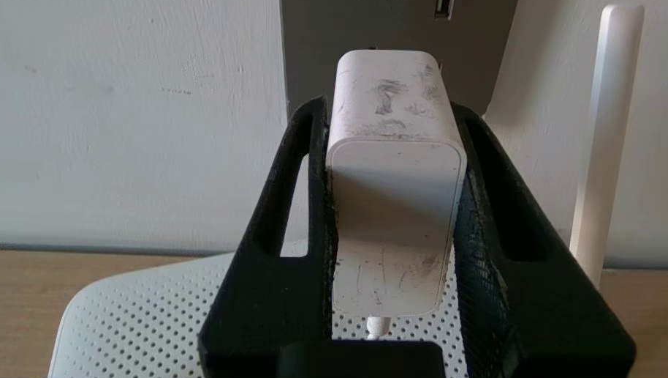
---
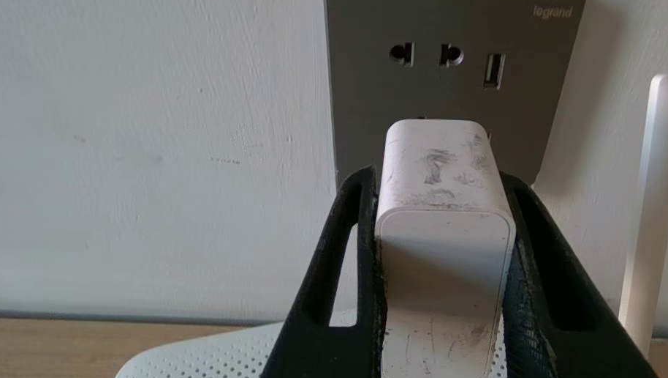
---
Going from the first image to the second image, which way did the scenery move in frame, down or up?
down
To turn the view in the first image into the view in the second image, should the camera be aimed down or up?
up
